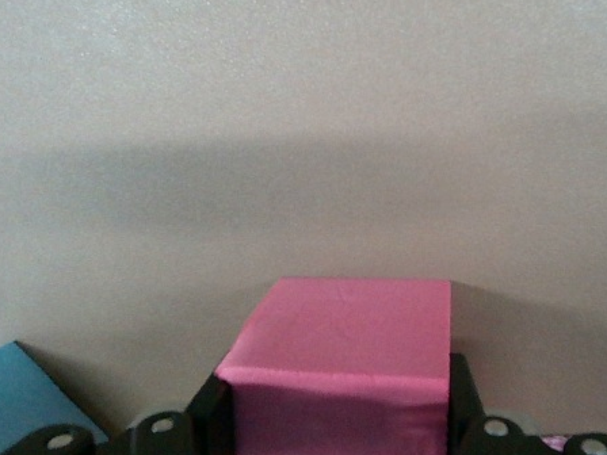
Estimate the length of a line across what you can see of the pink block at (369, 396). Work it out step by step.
True size ≈ 5.1 cm
Edge pixels: (236, 395), (447, 398)
Apparent size = sqrt((447 - 236)^2 + (398 - 395)^2) = 211 px
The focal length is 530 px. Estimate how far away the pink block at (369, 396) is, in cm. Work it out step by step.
Distance from the camera = focal length * true size / apparent size = 530 * 5.1 / 211 = 12.8 cm
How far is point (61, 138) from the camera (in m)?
0.19
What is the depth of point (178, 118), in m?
0.18
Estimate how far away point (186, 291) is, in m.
0.19
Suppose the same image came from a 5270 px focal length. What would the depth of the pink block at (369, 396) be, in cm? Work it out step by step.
Distance from the camera = focal length * true size / apparent size = 5270 * 5.1 / 211 = 127.4 cm
